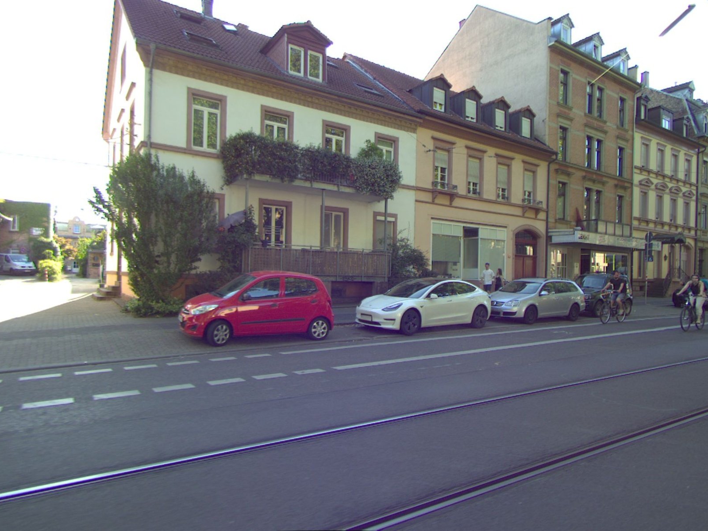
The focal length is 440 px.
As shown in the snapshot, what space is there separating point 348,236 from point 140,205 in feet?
28.5

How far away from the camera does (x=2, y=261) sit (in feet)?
128

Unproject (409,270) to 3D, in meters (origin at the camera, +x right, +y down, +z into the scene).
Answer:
(2.53, 0.22, 20.33)

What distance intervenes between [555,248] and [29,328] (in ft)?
92.8

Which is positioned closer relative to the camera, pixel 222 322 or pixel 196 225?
pixel 222 322

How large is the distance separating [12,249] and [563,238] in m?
51.4

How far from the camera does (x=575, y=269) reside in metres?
28.6

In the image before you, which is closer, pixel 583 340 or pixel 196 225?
pixel 583 340

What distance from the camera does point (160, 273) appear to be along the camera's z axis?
12454mm

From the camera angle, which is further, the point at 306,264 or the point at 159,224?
the point at 306,264

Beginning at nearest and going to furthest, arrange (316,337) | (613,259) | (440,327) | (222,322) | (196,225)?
(222,322) → (316,337) → (440,327) → (196,225) → (613,259)

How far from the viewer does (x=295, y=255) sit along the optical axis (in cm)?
1526

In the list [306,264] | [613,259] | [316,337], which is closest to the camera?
[316,337]

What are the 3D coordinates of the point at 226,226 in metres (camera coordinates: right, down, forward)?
(-4.27, -1.24, 14.36)

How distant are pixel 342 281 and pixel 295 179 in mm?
4796

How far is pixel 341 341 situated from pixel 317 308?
1008 mm

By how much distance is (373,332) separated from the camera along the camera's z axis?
11.1 metres

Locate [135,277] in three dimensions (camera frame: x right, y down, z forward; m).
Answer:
(-6.56, 0.35, 12.71)

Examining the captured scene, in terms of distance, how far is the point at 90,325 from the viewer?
981cm

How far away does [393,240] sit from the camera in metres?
18.2

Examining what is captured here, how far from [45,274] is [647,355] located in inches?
1421

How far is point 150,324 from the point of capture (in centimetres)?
1033

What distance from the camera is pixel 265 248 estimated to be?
48.1 ft
